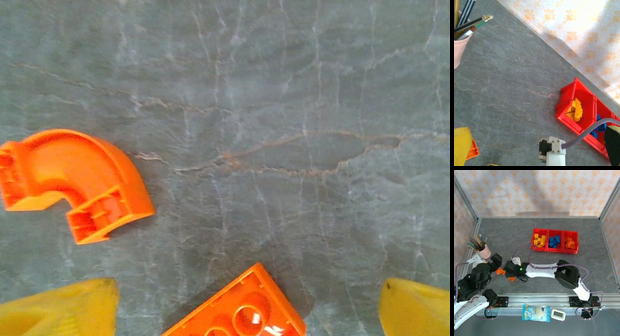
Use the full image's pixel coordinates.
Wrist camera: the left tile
In the direction the gripper is pointing, how far off is the orange arch at (73,183)? I need it in cm. Digits only.

6.0

Are the gripper fingertips closer than 7 centimetres to the flat orange brick at (226,324)? Write 1 for yes and 0 for no.

1

Before grasping the orange arch at (73,183), what lateral and vertical alignment move is needed? I need it in cm. Digits only. Use signs: + is right and up.

(-8.5, +0.8)

